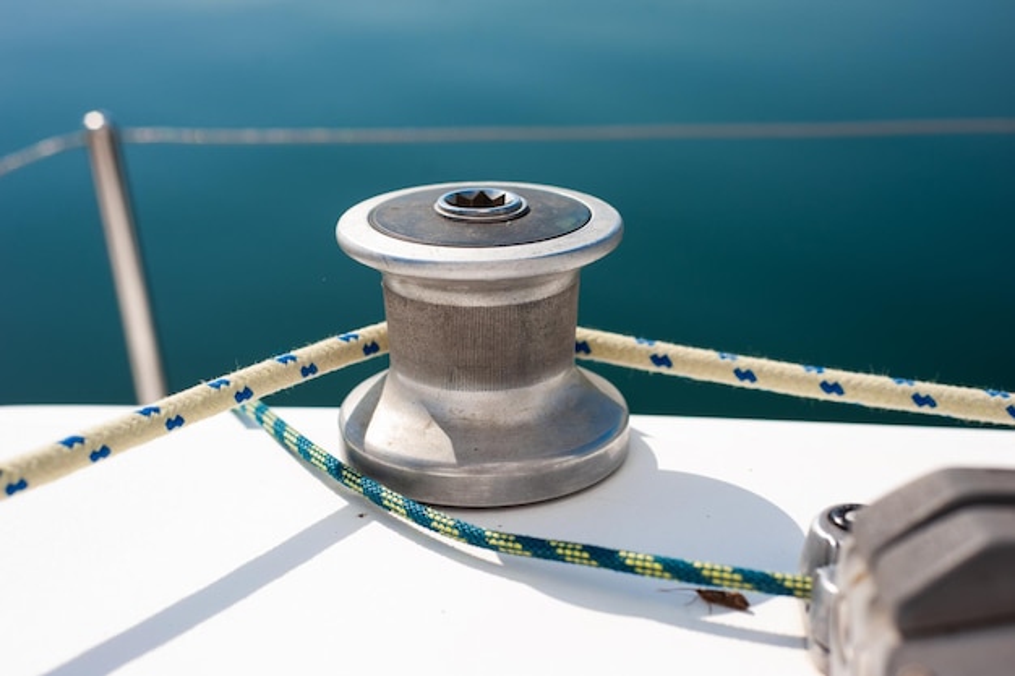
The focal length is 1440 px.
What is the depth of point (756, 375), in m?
0.539
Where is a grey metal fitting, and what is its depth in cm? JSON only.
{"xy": [483, 344], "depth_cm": 50.3}
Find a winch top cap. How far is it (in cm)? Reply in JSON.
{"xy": [480, 231], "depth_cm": 49.8}
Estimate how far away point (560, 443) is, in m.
0.513
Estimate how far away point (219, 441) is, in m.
0.565
